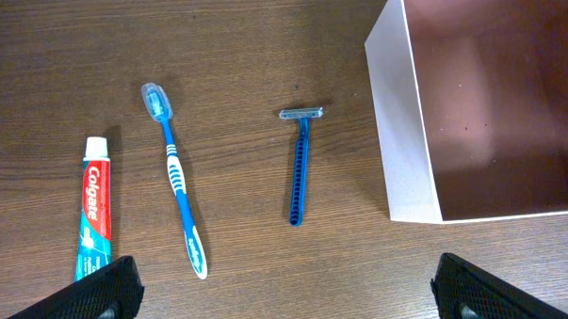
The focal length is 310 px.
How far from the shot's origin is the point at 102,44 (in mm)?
322

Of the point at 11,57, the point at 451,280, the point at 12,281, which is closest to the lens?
the point at 451,280

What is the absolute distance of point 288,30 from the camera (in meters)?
0.331

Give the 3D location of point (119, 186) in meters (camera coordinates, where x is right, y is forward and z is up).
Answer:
(-0.159, 0.296, -0.026)

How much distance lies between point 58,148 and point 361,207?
30.2 cm

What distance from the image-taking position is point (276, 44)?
328 millimetres

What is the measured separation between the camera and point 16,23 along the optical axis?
32.4 centimetres

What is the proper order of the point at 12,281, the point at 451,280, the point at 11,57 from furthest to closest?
the point at 11,57 → the point at 12,281 → the point at 451,280

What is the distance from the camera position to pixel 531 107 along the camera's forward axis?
0.321 m

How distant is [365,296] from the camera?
0.932 ft

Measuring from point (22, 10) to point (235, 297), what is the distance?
0.370 metres

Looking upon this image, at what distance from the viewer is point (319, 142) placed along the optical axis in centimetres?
30.9

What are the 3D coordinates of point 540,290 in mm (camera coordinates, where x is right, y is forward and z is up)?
(250, 289, -128)

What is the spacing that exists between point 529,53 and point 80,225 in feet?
1.612

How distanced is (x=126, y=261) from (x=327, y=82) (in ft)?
0.894

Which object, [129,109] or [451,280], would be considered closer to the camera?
[451,280]

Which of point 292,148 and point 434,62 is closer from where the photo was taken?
point 292,148

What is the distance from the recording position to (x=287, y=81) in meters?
0.320

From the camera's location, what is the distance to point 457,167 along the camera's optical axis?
0.308 meters

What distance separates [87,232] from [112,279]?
23.0 centimetres

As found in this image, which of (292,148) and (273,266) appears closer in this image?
(273,266)

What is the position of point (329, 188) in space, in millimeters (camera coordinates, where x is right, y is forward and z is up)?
(45, 301, -29)

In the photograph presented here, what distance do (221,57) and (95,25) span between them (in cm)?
13.9
